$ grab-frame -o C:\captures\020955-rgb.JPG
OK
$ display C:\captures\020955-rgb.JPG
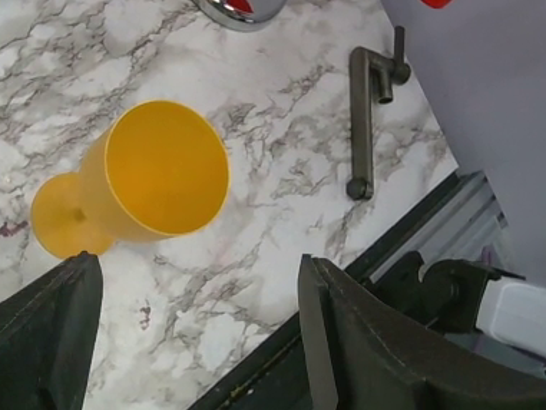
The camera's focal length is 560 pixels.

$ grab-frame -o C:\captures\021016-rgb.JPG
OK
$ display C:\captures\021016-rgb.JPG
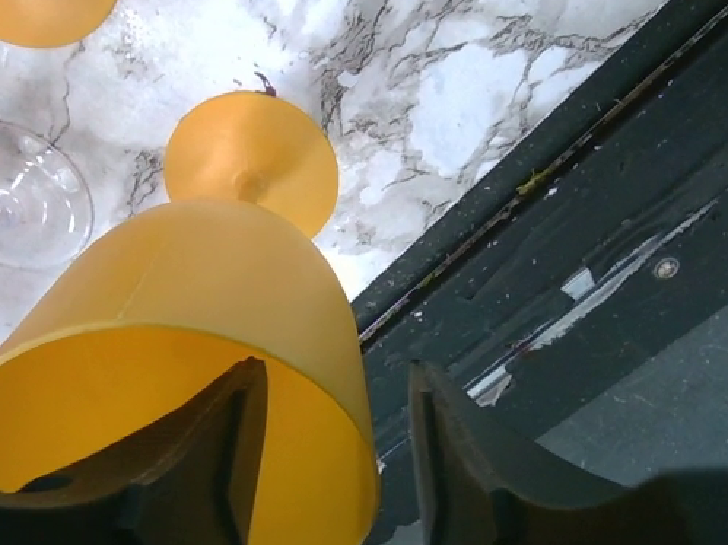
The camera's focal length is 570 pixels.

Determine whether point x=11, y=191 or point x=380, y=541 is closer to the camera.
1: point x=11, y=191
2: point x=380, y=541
1
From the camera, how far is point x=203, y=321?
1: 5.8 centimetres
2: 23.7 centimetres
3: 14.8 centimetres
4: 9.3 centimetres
4
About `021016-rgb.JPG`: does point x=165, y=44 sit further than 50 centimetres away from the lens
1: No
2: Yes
1
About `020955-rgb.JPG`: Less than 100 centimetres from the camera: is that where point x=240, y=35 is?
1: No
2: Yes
2
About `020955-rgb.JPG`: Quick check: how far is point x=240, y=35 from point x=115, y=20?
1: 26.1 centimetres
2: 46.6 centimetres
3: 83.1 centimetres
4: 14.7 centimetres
4
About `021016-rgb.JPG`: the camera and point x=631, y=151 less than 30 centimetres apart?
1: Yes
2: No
1
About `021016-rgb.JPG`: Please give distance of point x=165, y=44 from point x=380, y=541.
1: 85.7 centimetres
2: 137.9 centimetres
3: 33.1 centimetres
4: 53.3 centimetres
3
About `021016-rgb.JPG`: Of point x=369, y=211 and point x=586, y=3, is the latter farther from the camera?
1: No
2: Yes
1
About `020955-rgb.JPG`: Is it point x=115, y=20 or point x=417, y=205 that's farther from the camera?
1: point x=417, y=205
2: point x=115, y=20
1
